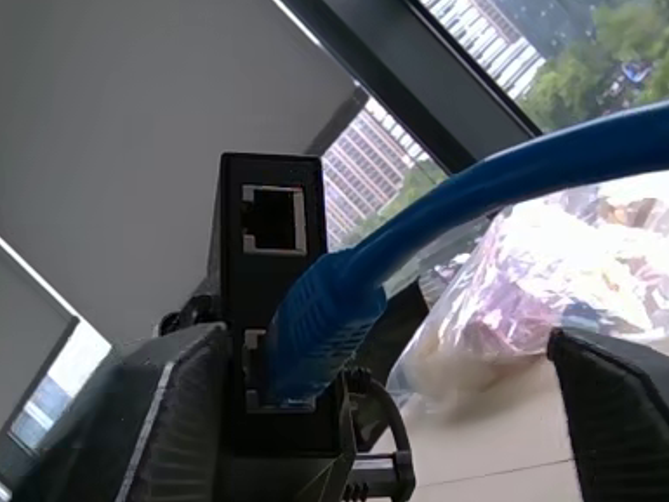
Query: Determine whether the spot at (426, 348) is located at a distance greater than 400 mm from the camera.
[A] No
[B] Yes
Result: [B] Yes
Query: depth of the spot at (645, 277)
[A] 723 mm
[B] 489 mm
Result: [B] 489 mm
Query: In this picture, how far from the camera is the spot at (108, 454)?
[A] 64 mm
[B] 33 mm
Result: [A] 64 mm
